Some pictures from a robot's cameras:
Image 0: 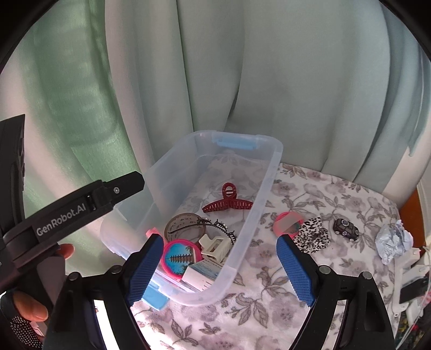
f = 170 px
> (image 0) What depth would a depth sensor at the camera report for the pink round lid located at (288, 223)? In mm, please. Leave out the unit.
307
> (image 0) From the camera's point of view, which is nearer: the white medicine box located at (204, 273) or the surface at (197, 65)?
white medicine box located at (204, 273)
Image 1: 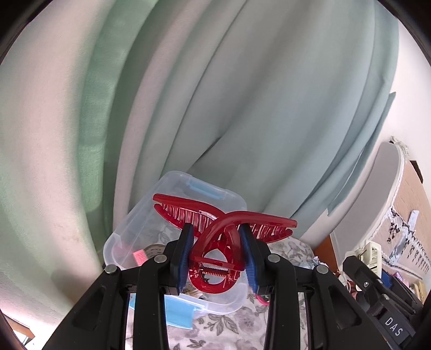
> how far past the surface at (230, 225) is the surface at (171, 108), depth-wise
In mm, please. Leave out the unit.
222
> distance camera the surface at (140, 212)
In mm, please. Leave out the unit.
268
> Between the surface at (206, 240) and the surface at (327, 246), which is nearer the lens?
surface at (206, 240)
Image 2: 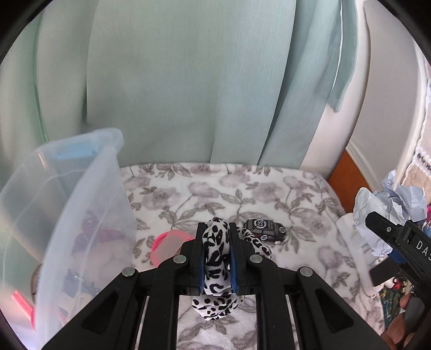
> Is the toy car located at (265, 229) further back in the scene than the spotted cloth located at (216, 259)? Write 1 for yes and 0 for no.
1
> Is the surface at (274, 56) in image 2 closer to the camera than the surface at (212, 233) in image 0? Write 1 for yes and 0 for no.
1
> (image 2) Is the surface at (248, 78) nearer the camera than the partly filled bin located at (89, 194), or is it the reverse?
partly filled bin located at (89, 194)
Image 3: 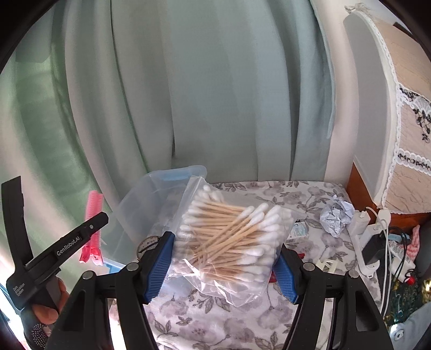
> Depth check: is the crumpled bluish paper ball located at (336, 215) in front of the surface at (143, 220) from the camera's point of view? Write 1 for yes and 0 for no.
1
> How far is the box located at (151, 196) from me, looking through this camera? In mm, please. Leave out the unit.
476
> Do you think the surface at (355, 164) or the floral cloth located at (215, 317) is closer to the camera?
floral cloth located at (215, 317)
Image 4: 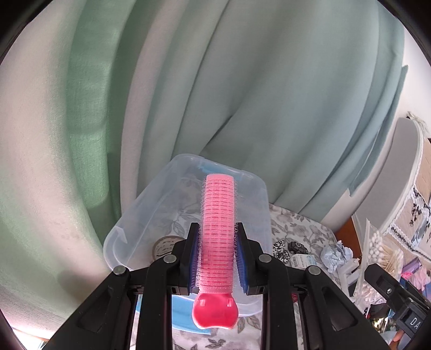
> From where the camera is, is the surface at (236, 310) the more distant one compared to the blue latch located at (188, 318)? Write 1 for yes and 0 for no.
0
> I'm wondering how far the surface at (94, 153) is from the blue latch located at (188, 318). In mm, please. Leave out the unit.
311
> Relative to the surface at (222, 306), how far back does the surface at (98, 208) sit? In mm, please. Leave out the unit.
252
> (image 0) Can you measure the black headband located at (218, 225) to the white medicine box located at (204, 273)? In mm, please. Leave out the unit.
116
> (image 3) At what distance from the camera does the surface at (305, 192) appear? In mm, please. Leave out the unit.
476
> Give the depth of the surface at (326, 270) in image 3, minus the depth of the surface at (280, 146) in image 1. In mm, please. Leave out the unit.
-176
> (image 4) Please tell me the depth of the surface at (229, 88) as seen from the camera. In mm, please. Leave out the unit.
359
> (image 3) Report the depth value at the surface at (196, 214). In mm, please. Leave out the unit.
111
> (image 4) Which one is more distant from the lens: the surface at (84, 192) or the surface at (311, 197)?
surface at (311, 197)
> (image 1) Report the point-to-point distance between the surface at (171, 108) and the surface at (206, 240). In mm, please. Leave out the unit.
319
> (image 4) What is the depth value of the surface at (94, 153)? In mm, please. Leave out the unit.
252
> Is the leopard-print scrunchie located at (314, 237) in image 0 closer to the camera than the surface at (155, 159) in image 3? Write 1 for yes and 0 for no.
1
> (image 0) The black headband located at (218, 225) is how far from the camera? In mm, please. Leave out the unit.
300
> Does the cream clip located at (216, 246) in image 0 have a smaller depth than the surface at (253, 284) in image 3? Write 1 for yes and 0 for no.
0
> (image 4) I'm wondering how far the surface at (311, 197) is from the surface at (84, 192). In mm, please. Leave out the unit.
637
